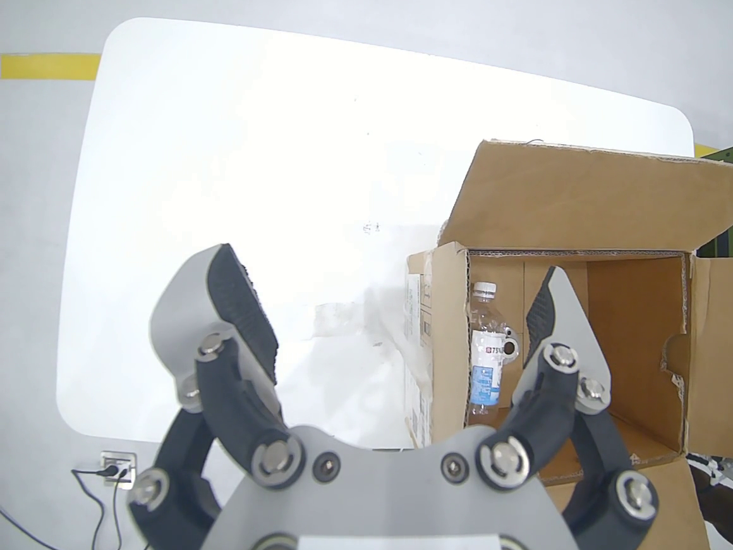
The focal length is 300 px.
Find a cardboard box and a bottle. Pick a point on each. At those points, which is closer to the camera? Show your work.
Cardboard box: at (703, 342), depth: about 31.8 cm
Bottle: at (490, 329), depth: about 39.4 cm
Compare the depths: 31.8 < 39.4
Closer to the camera: cardboard box
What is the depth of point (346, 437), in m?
0.419
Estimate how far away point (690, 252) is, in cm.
32.7
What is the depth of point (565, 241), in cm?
29.2
